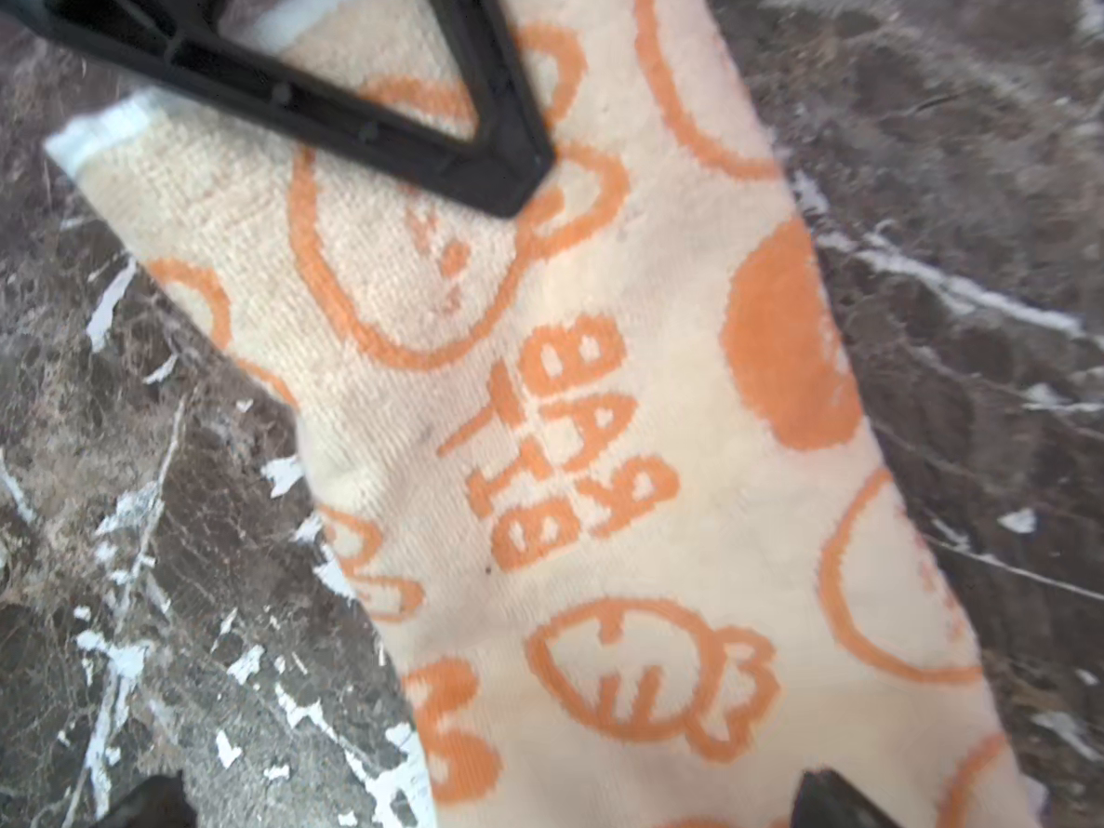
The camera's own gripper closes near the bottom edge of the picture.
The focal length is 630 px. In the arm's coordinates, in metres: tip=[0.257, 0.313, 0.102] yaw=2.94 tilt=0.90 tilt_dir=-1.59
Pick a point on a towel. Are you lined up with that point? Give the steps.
Towel: at (613, 471)
Where the gripper would land if it went straight down: (539, 784)
Gap right in the image ≈ 0.023 m
Gap up in the image ≈ 0.061 m
Image right, in the arm's axes = (cos(yaw), sin(yaw)) = (cos(2.94), sin(2.94)) = (-0.980, 0.200)
Image up, in the arm's axes = (-sin(yaw), cos(yaw)) = (-0.200, -0.980)
Move = gap right × image right + gap up × image up = 0.023 × (-0.980, 0.200) + 0.061 × (-0.200, -0.980) = (-0.035, -0.055) m
New position = tip + move = (0.257, 0.313) + (-0.035, -0.055) = (0.222, 0.258) m
Length of the move = √((-0.035)² + (-0.055)²) = 0.065 m
Lined up (within 0.02 m)? 0.065 ≥ 0.02, so no
